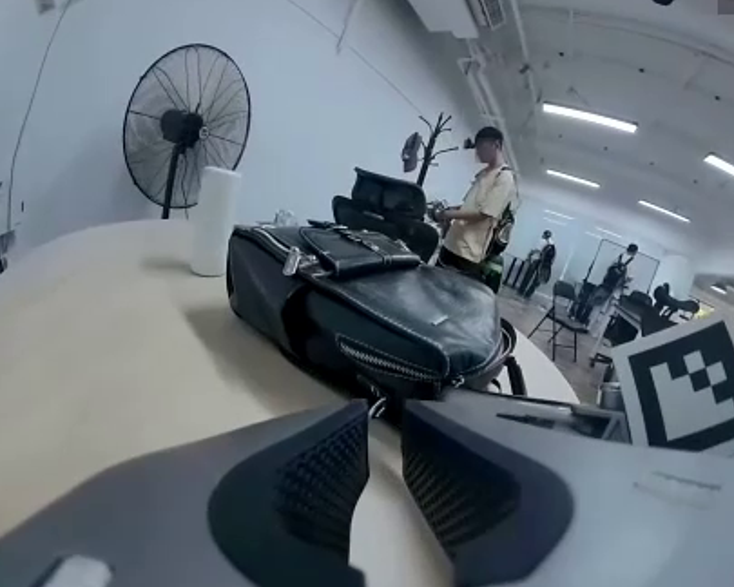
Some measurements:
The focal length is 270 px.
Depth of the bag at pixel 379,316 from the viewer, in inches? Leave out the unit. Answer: 8.3
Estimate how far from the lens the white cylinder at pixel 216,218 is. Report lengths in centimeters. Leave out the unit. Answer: 37.4
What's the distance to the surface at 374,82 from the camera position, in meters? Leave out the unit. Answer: 1.984
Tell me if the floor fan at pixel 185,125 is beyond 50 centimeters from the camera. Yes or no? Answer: Yes
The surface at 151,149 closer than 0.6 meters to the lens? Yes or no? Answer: No
